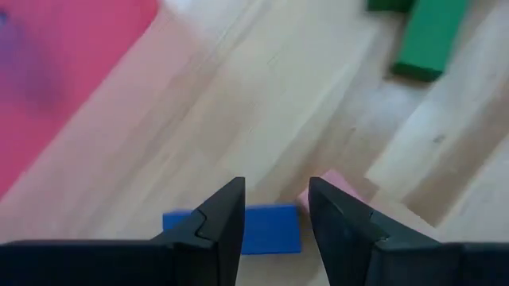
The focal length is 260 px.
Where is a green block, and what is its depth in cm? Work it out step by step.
Location: (437, 16)
Edges: (407, 28), (452, 44)
Span in the image = √((452 − 407)² + (44 − 28)²) = 48 px
True span ≈ 2.4 cm
Depth = focal length × true span / span in the image = 260 × 2.4 / 48 = 13.0 cm
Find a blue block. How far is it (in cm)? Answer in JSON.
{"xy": [271, 226], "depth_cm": 12.9}
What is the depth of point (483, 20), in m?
0.142
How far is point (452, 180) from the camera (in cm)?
13.5
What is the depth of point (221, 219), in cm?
6.9
